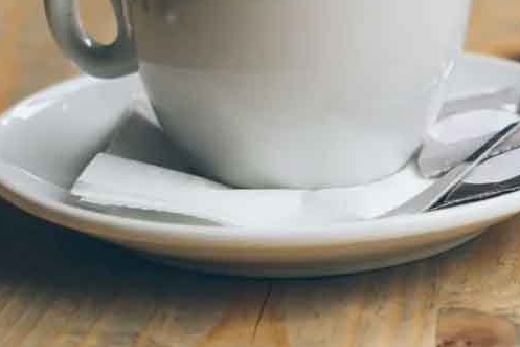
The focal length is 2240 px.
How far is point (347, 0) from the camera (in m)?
0.534
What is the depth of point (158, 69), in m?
0.557
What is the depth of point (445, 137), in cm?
58.9
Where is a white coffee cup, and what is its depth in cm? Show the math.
Position in the image: (274, 57)
Endpoints: (52, 30), (444, 80)
Size in the image = sqrt((444 - 52)**2 + (80 - 30)**2) = 395 px
True size ~ 9.6 cm
Distance = focal length * true size / size in the image = 2240 * 9.6 / 395 = 54.4 cm
